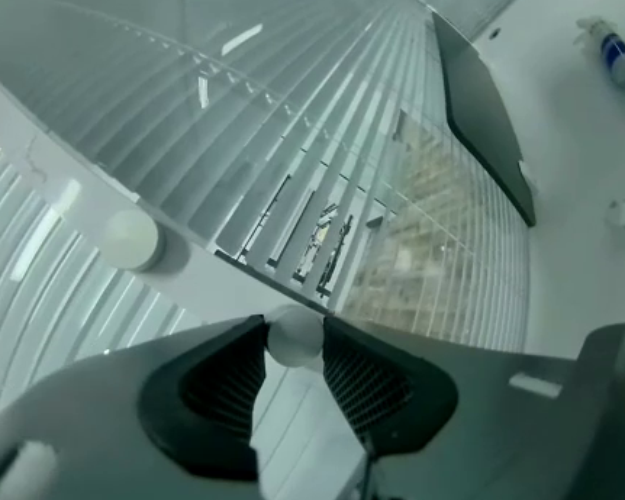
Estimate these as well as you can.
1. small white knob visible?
yes
